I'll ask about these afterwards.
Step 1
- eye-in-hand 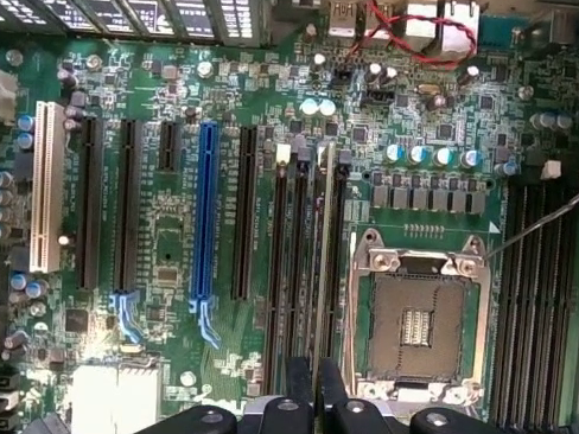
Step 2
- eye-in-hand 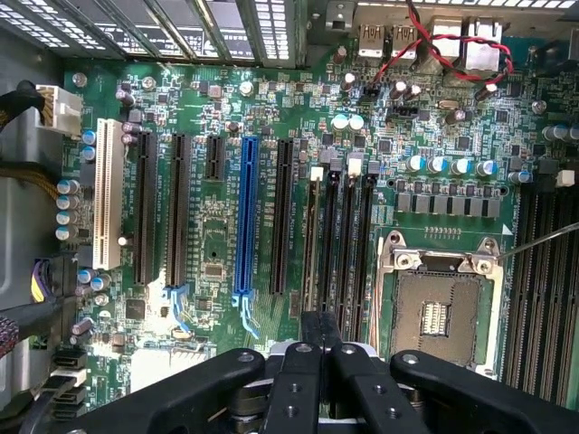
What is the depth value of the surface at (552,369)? The surface at (552,369) sits about 21.2 centimeters away.
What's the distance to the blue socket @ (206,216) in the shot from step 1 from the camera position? That's 23.6 centimeters.
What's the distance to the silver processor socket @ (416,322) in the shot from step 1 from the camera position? The camera is 24.9 centimeters from the silver processor socket @ (416,322) in the shot from step 1.
